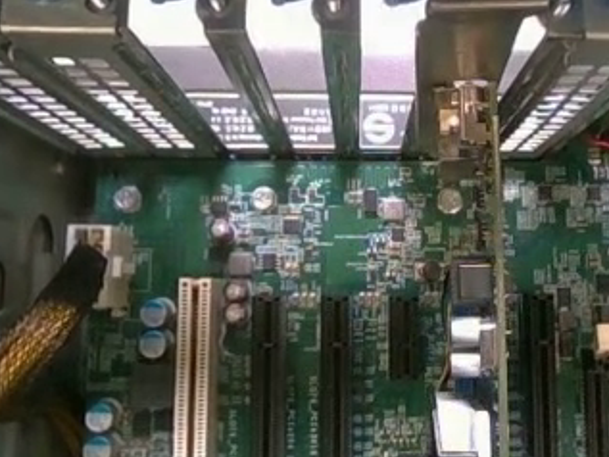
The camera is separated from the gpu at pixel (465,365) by 166 mm.
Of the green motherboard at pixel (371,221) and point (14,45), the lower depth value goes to point (14,45).
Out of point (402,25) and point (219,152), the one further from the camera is point (219,152).
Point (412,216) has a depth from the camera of 238 mm.
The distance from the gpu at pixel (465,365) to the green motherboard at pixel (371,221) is 81 mm.
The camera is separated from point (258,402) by 233 mm.
